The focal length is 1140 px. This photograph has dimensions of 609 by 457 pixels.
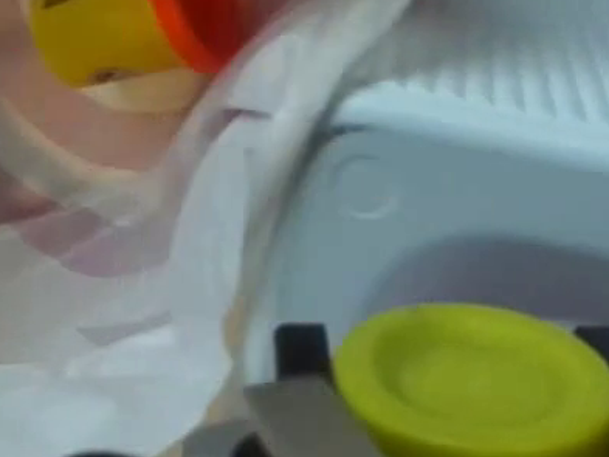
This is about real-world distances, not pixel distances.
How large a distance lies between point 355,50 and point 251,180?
1.42 inches

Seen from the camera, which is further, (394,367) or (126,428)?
(126,428)

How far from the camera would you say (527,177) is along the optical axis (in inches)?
9.02

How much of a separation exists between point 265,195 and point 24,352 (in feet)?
0.585

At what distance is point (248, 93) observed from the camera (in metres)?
0.279

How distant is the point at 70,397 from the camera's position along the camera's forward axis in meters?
0.282

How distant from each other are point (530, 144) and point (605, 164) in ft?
0.049

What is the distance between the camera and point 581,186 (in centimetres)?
22.8

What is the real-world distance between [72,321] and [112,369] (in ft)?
0.344

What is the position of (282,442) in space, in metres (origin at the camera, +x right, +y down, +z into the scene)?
(-0.002, 0.023, 0.121)

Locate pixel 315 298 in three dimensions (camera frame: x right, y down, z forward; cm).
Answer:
(0.2, 1.5, 24.6)

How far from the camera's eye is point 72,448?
10.14 inches

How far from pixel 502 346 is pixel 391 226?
85mm

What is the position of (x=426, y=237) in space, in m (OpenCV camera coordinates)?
(0.025, 0.002, 0.238)

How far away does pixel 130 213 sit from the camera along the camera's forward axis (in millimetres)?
422

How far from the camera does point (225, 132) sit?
28.6cm

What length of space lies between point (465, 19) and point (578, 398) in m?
0.161

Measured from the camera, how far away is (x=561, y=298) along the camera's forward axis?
0.240 meters

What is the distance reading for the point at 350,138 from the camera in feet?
0.759
